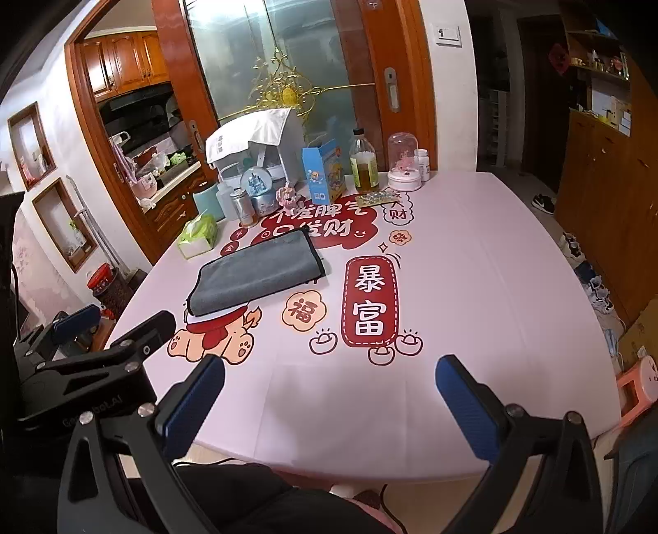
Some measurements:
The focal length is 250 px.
The camera is separated from the spot at pixel (318, 185) by 67.0 cm.
The spot at pixel (466, 165) has a depth from the camera of 75.8 cm.
From where the picture was taken, the spot at pixel (219, 193) is about 70.3 cm away.
In camera coordinates, the spot at pixel (540, 327) has a depth of 31.2 cm.
Between the spot at pixel (432, 431) and the spot at pixel (501, 299), the lens is nearest to the spot at pixel (432, 431).
The distance from the camera to the spot at pixel (371, 96) is 67.3 cm.
The spot at pixel (432, 431) and the spot at pixel (466, 165) are 88.0 cm apart.
